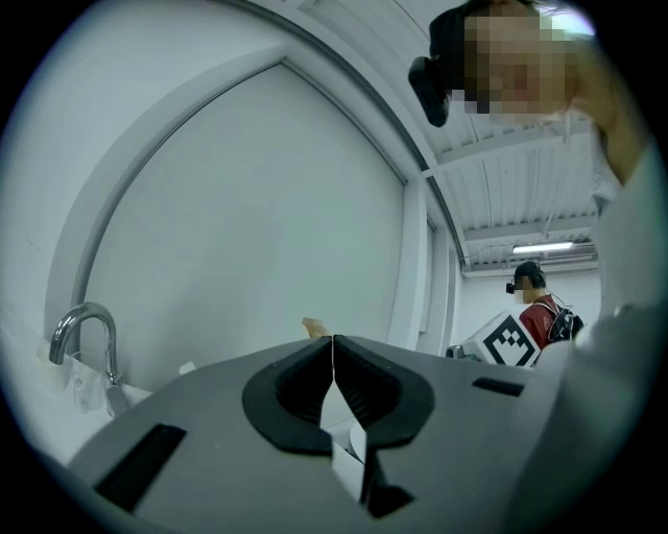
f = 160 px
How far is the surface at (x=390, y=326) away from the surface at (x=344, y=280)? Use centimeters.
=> 55
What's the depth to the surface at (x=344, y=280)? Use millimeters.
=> 769
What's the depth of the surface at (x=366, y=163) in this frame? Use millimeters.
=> 998
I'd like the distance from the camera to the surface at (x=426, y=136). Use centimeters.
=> 112
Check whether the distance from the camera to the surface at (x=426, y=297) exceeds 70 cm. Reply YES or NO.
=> YES.
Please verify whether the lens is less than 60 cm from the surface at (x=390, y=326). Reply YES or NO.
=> NO.
